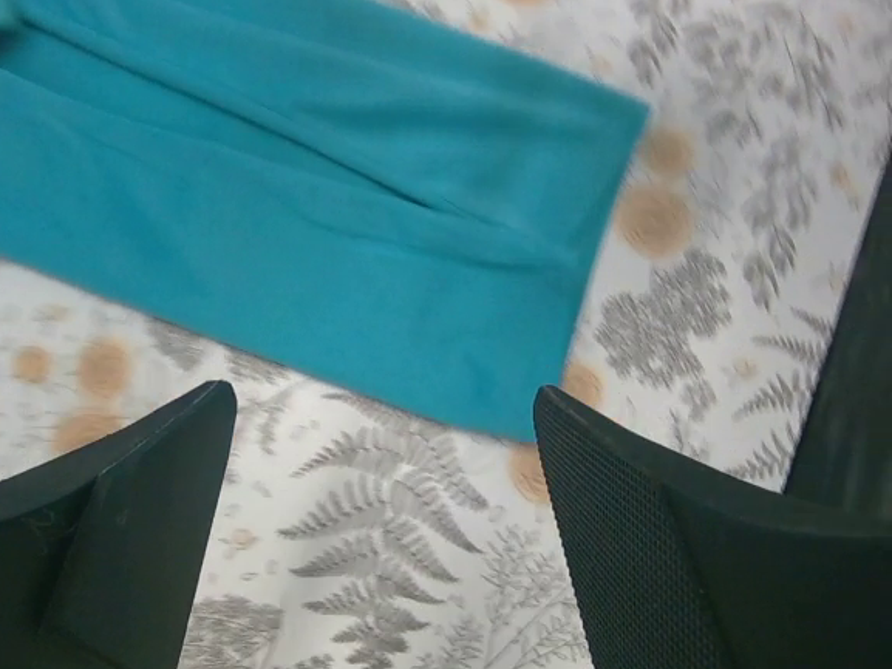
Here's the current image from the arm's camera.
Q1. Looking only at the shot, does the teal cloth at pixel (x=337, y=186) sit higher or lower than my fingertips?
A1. higher

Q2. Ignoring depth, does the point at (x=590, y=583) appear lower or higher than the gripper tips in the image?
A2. lower

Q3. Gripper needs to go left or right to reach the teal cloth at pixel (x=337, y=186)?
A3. left

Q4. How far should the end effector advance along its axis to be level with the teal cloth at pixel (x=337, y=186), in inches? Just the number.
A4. 7.3

